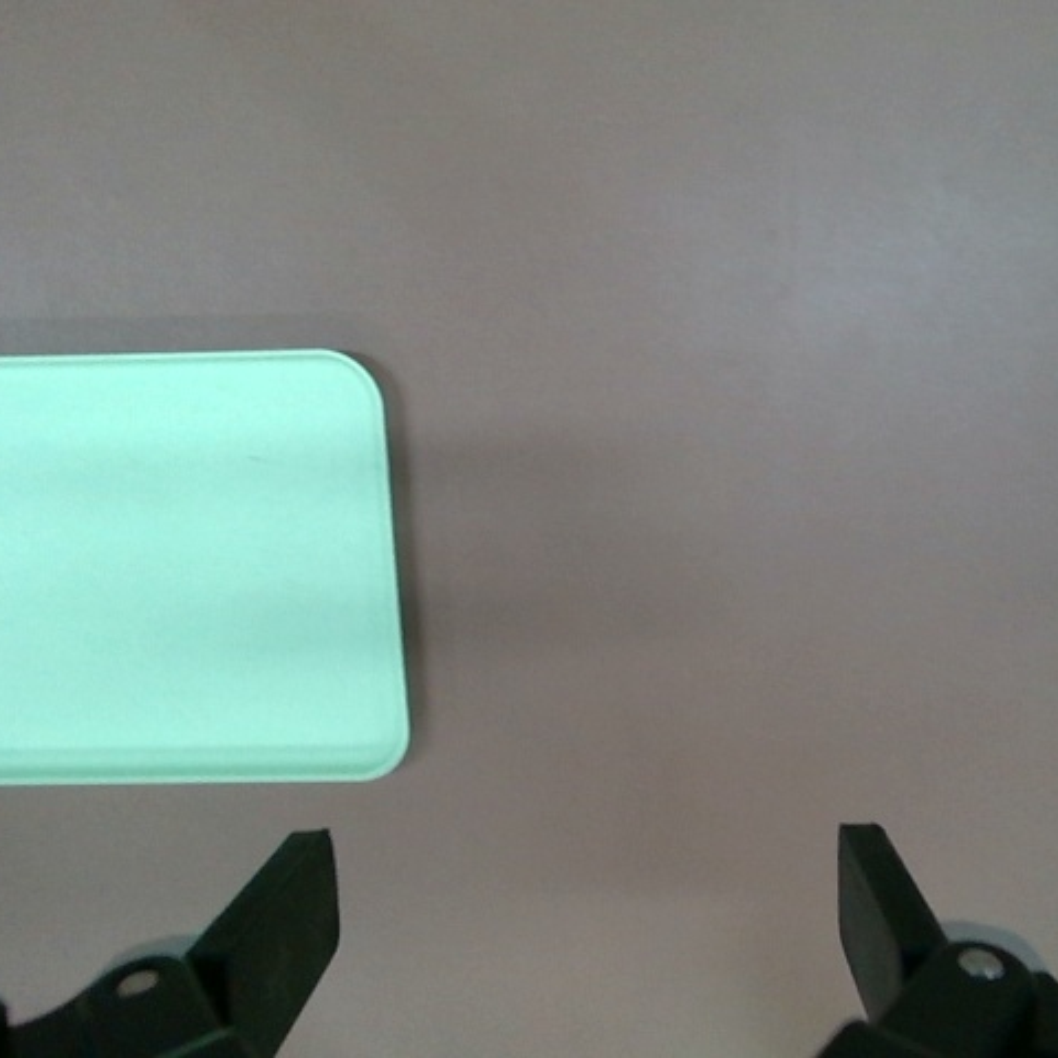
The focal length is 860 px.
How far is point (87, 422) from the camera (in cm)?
49.9
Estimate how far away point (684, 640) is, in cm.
52.6
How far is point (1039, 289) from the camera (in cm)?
47.8
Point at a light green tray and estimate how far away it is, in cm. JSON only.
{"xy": [166, 589], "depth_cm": 51.9}
